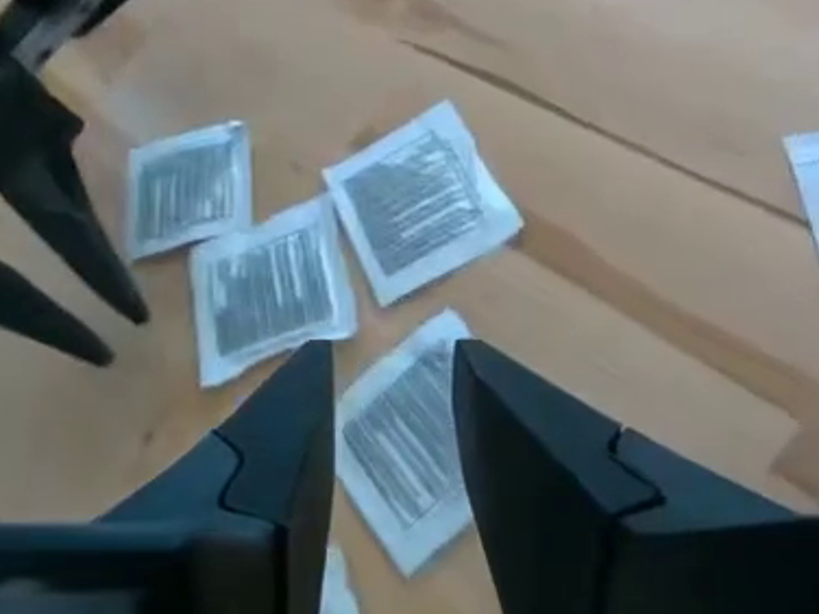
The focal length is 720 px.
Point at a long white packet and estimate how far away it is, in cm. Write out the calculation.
Location: (269, 273)
Edges: (195, 317), (342, 263)
Apparent size = √((342 − 195)² + (317 − 263)²) = 157 px
Real size ≈ 5.4 cm
Distance = focal length × real size ÷ apparent size = 720 × 5.4 ÷ 157 = 24.8 cm
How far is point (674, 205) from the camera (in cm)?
19.5
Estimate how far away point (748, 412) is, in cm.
16.8
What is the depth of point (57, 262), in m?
0.282
